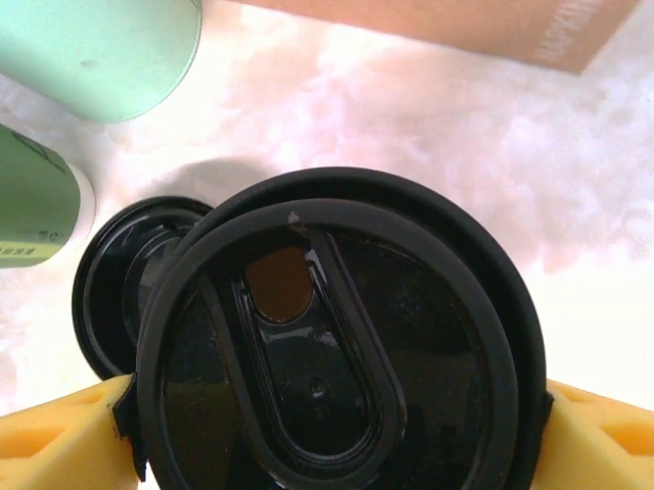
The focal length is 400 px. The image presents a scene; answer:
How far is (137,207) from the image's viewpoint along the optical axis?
182 millimetres

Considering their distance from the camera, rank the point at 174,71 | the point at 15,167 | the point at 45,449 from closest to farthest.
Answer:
1. the point at 45,449
2. the point at 15,167
3. the point at 174,71

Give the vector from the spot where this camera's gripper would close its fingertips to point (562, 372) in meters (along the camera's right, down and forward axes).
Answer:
(0.102, 0.018, 0.081)

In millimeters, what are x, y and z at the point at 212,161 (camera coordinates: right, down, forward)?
(-62, -47, 214)

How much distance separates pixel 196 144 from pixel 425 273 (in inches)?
7.07

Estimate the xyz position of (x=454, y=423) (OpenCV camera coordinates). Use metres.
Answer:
(0.024, 0.033, 0.075)

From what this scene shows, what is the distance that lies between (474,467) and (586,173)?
0.158m

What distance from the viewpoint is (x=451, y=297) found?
73 millimetres

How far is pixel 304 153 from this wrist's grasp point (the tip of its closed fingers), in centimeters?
14.1

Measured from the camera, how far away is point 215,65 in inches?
8.66

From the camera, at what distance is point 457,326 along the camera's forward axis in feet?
0.244

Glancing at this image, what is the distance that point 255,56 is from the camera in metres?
0.216

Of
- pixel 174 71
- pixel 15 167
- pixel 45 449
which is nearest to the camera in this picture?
pixel 45 449

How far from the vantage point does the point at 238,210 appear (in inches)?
3.21

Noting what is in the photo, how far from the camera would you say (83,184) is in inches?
8.61

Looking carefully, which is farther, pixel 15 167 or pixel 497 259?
pixel 15 167

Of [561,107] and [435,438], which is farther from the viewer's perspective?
[561,107]

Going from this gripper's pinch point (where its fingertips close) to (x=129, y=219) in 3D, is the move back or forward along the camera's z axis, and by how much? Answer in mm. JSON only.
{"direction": "forward", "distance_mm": 88}

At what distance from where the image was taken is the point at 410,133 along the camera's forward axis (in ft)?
0.645

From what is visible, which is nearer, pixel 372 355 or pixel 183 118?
pixel 372 355

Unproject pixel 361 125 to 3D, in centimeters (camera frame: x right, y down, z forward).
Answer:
(1.7, -6.2, 20.2)

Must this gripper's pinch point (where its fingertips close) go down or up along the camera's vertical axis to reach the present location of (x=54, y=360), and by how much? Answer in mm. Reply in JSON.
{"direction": "down", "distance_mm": 26}

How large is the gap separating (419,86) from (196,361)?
0.569 feet

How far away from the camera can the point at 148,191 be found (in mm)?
220

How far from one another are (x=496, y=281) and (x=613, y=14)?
5.38 inches

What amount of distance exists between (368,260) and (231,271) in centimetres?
2.6

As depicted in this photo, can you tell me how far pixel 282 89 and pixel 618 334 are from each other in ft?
0.644
